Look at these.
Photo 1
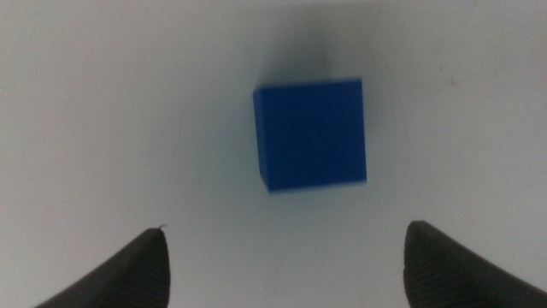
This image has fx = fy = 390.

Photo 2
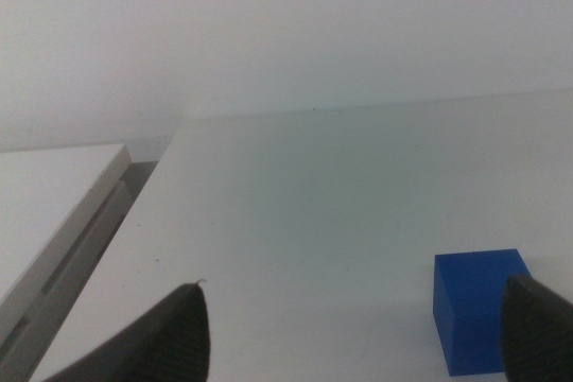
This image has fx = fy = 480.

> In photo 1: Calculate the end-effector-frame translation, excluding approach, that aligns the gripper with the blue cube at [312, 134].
The gripper is lined up with the blue cube at [312, 134] once it moves 0.6 inches right and 0.4 inches up.
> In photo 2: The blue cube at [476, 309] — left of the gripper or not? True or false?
False
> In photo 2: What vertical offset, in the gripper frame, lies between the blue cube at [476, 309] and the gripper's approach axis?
From the hand camera's perspective, the blue cube at [476, 309] is offset from the gripper centerline by 3.2 inches down.
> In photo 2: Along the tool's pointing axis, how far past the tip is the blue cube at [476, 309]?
The forward offset of the blue cube at [476, 309] from the gripper's fingertips along the gripper's axis is 4.5 inches.
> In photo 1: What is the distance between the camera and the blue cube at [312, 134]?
The blue cube at [312, 134] lies at roughly 7.3 inches from the camera.
